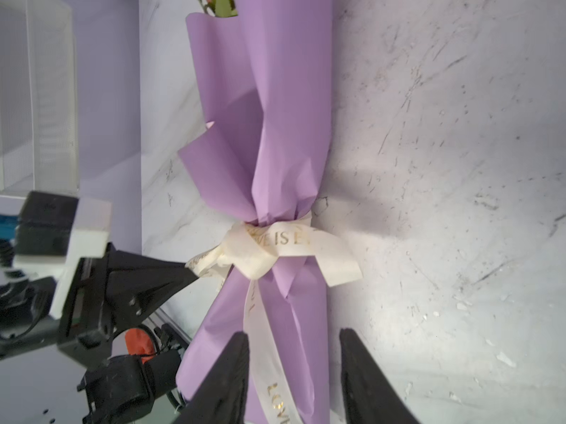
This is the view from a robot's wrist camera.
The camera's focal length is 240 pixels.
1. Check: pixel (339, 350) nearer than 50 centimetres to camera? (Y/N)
Y
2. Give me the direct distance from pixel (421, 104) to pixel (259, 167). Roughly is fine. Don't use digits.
Thirteen centimetres
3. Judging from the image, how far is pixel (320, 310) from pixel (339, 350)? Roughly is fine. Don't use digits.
Six centimetres
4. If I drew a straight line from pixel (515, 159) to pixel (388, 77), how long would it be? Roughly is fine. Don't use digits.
Eleven centimetres
